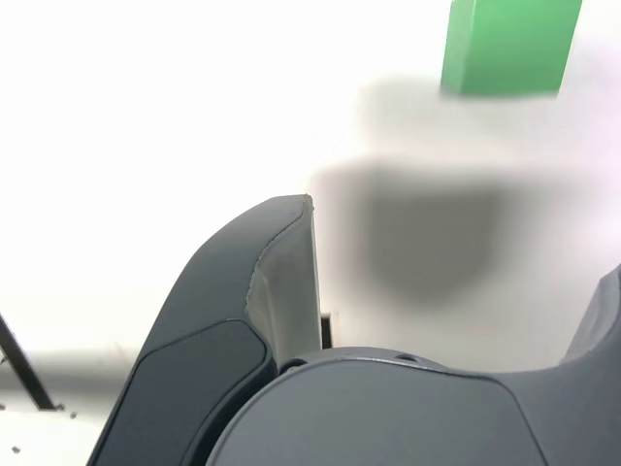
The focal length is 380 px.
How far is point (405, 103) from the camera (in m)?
0.201
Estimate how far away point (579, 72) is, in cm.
18.6
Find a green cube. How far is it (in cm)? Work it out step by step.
Position in the image: (509, 44)
Endpoints: (444, 48), (570, 48)
Apparent span = 570 - 444 = 126 px
Physical span ≈ 5.1 cm
Distance = focal length × physical span / apparent span = 380 × 5.1 / 126 = 15.4 cm
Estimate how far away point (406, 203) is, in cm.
22.7
